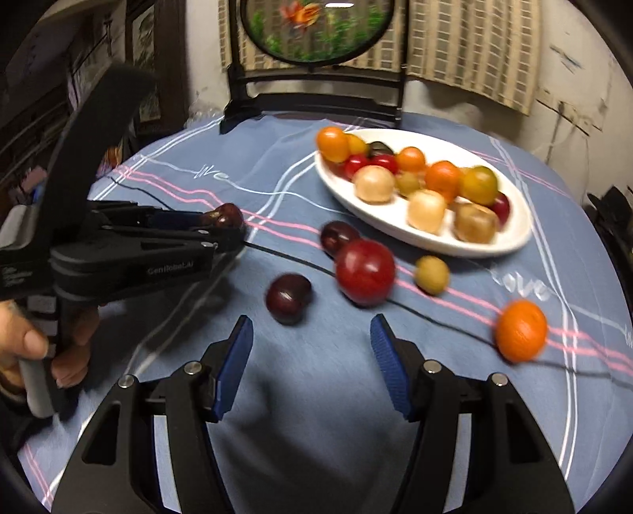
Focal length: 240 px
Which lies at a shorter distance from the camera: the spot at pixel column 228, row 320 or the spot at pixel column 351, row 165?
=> the spot at pixel column 228, row 320
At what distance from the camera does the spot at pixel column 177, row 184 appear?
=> 10.9 inches
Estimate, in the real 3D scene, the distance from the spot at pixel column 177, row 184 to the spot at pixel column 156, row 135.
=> 58.9 inches
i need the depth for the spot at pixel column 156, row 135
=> 48.7 inches
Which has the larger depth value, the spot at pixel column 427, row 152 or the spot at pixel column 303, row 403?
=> the spot at pixel column 427, row 152
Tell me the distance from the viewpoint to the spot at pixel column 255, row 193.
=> 9.9 inches
